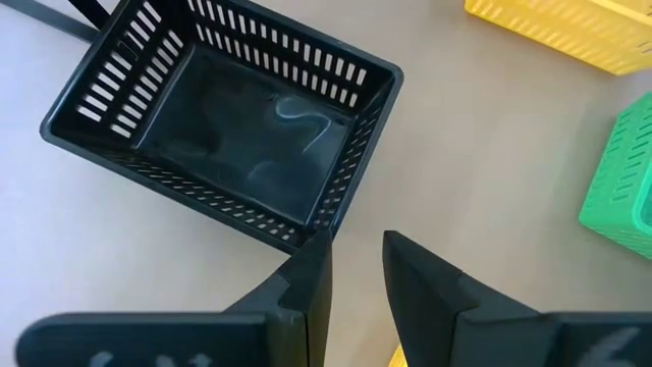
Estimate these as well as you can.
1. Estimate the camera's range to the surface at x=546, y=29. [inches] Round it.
9 in
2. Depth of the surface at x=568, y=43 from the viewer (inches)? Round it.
9 in
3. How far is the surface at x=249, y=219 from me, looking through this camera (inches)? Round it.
7 in
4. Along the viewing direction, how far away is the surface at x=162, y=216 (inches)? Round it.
8 in
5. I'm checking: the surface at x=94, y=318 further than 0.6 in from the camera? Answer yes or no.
Yes
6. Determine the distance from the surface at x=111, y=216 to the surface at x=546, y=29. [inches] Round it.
12 in
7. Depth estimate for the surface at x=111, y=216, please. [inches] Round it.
8 in
